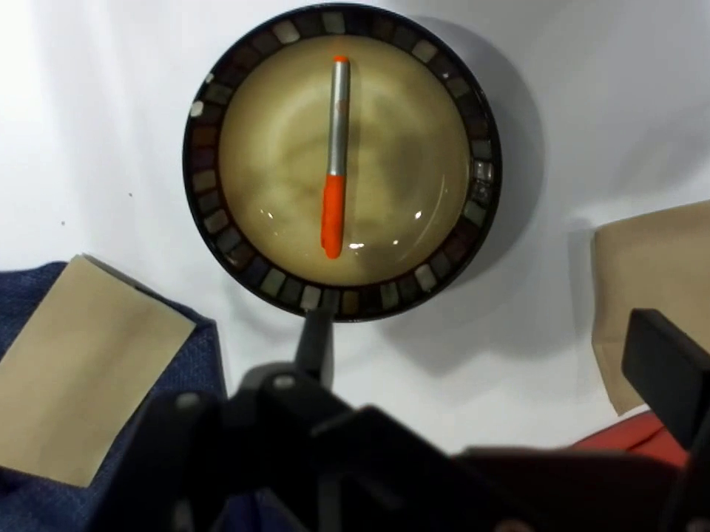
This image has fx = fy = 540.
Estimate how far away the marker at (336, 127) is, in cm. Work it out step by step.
Real span: about 13.8 cm
Edge pixels: (330, 258), (340, 56)
Apparent span = sqrt((340 - 330)^2 + (258 - 56)^2) = 202 px
Distance = focal length * real span / apparent span = 540 * 13.8 / 202 = 36.9 cm
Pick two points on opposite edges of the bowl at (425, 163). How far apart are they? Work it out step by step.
Real span: about 19.5 cm
Edge pixels: (183, 162), (501, 162)
Apparent span = 501 - 183 = 318 px
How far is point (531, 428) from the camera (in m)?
0.49
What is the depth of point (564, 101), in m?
0.38
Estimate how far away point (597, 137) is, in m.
0.39
